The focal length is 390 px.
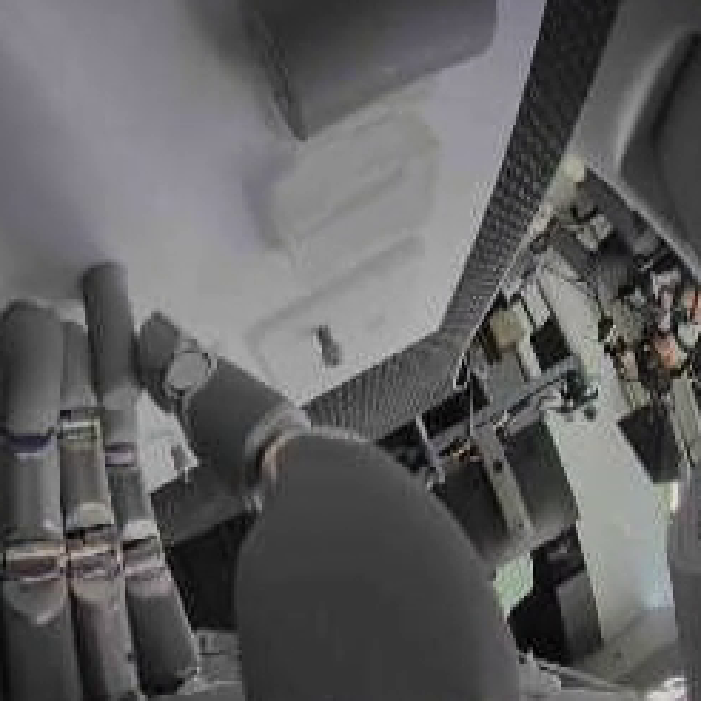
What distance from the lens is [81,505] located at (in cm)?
7.2

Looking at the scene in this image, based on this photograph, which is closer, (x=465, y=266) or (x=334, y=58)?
(x=334, y=58)

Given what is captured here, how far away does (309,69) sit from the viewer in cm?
8.3

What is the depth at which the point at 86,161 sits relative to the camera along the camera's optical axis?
88 mm

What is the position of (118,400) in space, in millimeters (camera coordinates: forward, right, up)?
(99, -68, -10)

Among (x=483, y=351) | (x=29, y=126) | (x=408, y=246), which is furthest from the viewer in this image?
(x=483, y=351)

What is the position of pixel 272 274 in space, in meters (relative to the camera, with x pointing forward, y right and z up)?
(0.184, -0.036, 0.030)

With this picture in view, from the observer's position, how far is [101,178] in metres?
0.095

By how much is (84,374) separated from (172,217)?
57 mm

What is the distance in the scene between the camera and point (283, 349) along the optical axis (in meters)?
0.244

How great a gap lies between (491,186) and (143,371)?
0.211m

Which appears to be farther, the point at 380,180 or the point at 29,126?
the point at 380,180

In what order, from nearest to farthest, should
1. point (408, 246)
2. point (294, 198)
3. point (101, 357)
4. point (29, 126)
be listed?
point (29, 126) → point (101, 357) → point (294, 198) → point (408, 246)

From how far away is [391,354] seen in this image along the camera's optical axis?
381 mm

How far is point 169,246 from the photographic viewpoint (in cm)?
13.3

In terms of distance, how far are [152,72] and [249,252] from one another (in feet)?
0.269

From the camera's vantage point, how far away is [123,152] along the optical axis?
9.5 centimetres

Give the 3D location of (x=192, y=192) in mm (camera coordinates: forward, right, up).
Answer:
(122, -50, 46)

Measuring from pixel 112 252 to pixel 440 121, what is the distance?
141mm

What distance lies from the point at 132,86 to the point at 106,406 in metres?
0.075

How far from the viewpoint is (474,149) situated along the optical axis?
0.193 metres

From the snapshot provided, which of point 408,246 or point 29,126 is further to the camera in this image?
point 408,246

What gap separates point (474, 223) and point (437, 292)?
0.066m
